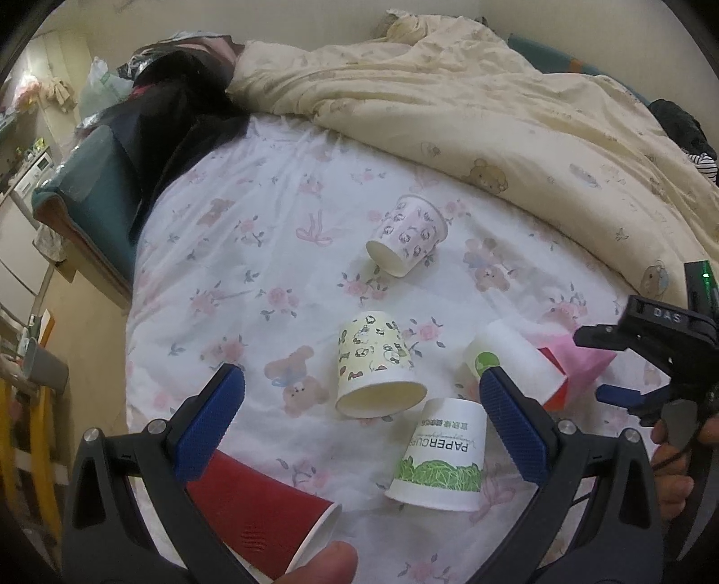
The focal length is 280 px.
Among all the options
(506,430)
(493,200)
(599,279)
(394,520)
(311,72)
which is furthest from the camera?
(311,72)

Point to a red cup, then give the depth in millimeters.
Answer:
[265, 512], 123 millimeters

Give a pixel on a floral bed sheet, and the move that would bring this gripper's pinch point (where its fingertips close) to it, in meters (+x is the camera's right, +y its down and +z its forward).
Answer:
[279,189], offset (-0.122, -0.182, 0.252)

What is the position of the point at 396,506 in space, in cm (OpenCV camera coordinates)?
(2.9, 18.0, 17.6)

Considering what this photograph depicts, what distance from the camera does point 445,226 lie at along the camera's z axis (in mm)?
285

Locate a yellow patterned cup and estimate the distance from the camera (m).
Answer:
(375, 366), 0.183 m

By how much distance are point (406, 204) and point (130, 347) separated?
359 mm

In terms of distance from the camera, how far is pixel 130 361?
22.8 centimetres

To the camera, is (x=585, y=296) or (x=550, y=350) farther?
(x=585, y=296)

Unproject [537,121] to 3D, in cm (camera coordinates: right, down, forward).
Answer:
(36.4, -34.5, 40.7)

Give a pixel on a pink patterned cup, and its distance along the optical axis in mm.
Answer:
[411,234], 267 mm

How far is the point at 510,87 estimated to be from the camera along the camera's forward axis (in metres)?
0.491

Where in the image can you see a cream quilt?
(472, 103)

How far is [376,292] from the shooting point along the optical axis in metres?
0.293

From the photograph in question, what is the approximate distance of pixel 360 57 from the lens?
0.729 metres

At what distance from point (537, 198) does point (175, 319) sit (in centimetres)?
47.4

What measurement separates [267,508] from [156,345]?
222 millimetres

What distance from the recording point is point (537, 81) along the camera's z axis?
479 millimetres

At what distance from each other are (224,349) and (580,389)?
0.349 m

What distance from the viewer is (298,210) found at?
358mm

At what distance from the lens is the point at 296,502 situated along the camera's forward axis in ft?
0.451

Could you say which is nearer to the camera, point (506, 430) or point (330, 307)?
point (506, 430)
